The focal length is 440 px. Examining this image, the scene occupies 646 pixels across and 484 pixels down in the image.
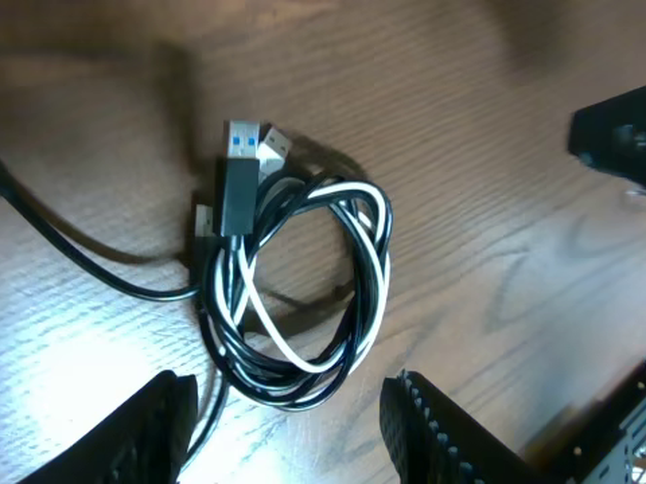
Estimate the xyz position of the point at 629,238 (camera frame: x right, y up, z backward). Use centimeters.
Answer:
(26.5, 0.3, -39.8)

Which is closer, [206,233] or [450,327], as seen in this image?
[206,233]

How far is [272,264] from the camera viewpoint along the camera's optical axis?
20.6 cm

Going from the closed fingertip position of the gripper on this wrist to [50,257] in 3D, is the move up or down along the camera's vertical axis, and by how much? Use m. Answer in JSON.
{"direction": "up", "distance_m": 0.028}

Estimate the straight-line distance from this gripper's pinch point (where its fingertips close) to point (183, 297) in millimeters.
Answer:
99

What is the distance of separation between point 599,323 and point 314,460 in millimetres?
295

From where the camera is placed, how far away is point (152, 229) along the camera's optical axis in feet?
0.564

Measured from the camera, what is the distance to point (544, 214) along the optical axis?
32.1 cm

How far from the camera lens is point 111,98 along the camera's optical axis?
0.155 m

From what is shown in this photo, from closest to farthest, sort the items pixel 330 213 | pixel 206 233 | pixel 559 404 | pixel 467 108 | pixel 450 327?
pixel 206 233 < pixel 330 213 < pixel 467 108 < pixel 450 327 < pixel 559 404

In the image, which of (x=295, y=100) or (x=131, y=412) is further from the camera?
(x=295, y=100)

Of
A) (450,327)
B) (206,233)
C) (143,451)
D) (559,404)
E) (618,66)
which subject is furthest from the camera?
(559,404)

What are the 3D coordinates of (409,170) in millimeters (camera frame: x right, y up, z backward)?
(47, 39, -242)

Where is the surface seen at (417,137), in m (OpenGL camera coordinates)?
(0.051, 0.057, -0.241)

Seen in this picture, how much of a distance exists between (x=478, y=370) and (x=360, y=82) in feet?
0.704

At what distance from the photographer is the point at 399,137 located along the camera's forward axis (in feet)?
0.768

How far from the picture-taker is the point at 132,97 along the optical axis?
159mm

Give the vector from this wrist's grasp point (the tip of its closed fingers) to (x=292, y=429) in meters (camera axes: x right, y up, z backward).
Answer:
(-0.008, -0.066, -0.136)

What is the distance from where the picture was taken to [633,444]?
16.69 inches

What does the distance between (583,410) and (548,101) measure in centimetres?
28.7

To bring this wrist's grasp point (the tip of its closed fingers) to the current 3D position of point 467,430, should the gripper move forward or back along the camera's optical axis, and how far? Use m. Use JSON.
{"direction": "back", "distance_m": 0.026}

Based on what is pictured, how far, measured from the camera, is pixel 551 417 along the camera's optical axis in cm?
38.4

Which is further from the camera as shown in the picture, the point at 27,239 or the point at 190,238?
the point at 190,238

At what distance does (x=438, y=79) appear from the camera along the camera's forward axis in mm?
241

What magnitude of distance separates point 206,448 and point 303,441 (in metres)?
0.056

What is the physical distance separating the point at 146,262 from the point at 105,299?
0.021m
